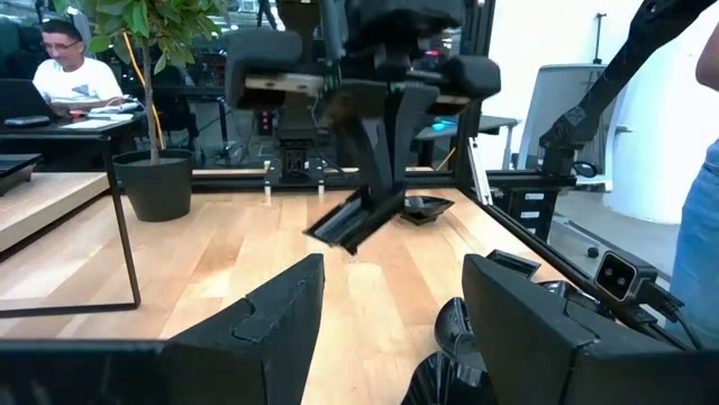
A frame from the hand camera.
depth of pixel 200,92
Answer:
That's 304.5 centimetres.
Give me the direct distance from pixel 281,266 to pixel 580,26.
Answer:
They're about 277.8 centimetres apart.
Range to pixel 166,96?
Answer:
Somewhere near 292.6 centimetres.
